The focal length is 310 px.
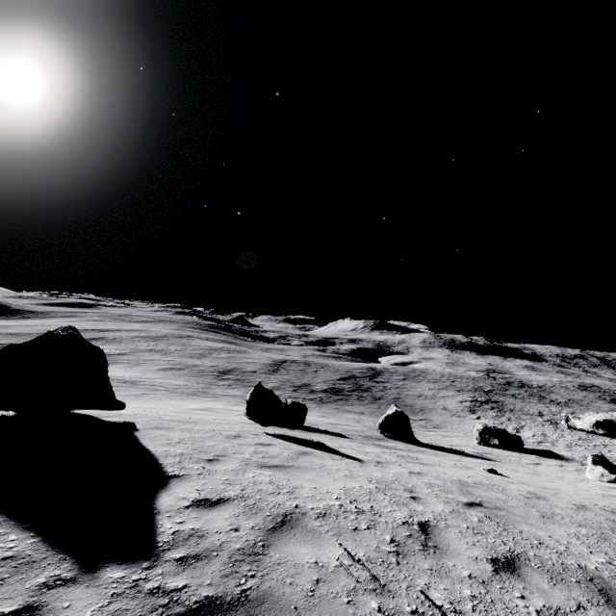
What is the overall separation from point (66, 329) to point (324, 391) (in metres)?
36.1

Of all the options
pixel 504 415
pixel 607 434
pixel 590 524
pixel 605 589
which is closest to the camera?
pixel 605 589

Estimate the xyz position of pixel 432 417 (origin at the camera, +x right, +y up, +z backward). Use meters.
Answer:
(15.01, -13.16, -37.09)

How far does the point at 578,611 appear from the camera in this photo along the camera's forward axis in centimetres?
346

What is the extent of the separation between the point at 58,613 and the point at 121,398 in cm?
2038

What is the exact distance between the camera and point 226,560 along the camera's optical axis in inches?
130

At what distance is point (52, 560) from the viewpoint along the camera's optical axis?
9.70 feet

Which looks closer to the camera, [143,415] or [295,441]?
[295,441]

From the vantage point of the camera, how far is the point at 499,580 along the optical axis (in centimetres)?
375

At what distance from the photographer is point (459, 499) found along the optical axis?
655 cm

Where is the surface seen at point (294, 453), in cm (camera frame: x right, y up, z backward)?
(-36, -380, -802)

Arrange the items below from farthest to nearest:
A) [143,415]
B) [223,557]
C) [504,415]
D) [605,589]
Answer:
1. [504,415]
2. [143,415]
3. [605,589]
4. [223,557]

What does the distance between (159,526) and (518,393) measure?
66.5 meters

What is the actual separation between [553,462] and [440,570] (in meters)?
20.9

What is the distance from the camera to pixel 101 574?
288 cm

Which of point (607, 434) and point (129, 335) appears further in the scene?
point (129, 335)

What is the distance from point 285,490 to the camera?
17.5 feet

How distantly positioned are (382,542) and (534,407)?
54.8 meters

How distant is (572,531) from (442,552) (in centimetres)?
370

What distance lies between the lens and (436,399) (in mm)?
45406

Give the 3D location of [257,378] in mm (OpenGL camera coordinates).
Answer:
(-7183, -10056, -43781)

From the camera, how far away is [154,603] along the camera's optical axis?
8.66ft

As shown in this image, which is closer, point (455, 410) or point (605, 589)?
point (605, 589)
